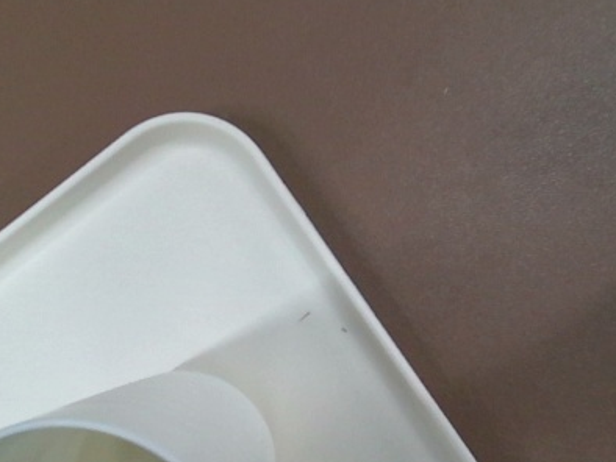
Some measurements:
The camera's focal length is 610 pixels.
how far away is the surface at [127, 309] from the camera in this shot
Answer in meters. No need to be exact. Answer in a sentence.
It's about 0.21 m away.
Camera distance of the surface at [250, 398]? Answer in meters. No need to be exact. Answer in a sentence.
It's roughly 0.20 m from the lens.
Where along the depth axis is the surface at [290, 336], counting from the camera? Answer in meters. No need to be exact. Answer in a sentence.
Its depth is about 0.20 m.
